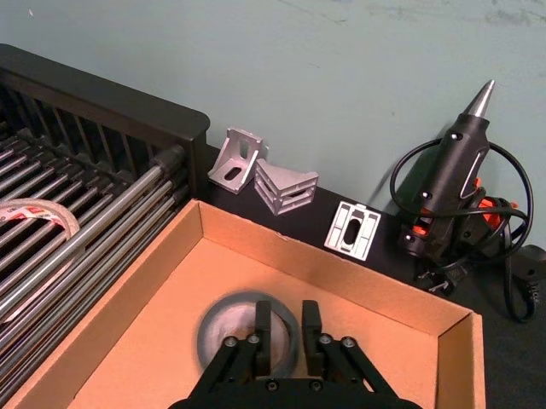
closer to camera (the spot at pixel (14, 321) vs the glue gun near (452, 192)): The spot at pixel (14, 321)
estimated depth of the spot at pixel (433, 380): 207 mm
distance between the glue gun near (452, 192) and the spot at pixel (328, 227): 102 mm
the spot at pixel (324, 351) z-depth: 153 mm
